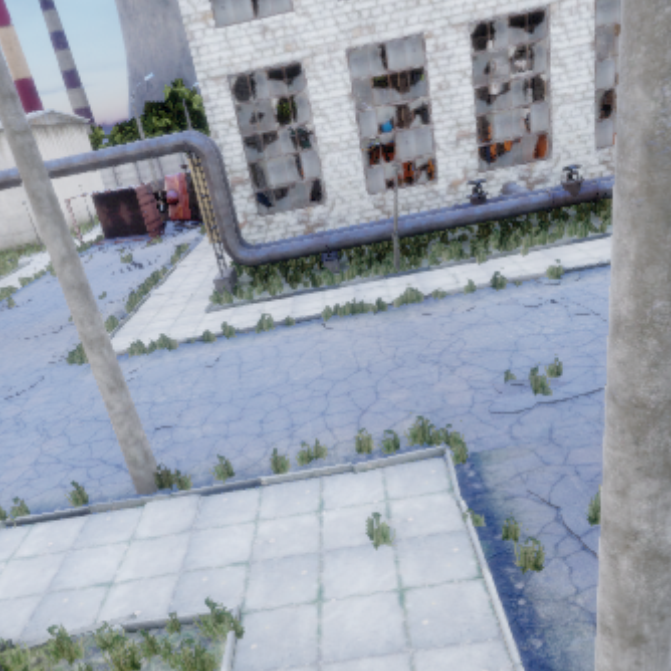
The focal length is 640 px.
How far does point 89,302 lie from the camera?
989 centimetres

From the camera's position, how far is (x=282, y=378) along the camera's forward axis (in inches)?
586

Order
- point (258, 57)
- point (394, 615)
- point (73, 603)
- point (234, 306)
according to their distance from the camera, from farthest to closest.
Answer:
point (258, 57)
point (234, 306)
point (73, 603)
point (394, 615)

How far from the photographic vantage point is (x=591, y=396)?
37.1 ft

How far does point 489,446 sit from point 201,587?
198 inches

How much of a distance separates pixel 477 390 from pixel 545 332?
10.3 ft

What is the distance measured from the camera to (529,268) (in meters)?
19.7

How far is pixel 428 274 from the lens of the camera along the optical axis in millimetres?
21218

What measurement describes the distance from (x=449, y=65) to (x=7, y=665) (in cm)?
2474

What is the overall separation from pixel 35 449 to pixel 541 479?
10516 millimetres

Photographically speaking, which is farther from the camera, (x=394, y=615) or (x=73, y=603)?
(x=73, y=603)

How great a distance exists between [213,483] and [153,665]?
4.08 metres

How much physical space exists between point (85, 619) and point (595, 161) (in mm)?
25699

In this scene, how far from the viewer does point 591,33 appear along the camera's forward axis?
1017 inches

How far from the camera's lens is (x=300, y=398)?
13575 millimetres

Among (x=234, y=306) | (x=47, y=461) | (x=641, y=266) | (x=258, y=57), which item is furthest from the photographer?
(x=258, y=57)

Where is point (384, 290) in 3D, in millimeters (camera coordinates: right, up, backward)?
(1504, 1223, -20400)

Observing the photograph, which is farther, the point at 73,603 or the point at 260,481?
the point at 260,481

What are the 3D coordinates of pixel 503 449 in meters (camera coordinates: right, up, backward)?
(2.68, -1.87, -10.15)

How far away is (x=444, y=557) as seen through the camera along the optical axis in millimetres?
7853

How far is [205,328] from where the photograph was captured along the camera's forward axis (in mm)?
20102

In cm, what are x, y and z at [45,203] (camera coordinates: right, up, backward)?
(-407, 175, -941)

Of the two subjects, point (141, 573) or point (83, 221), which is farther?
point (83, 221)
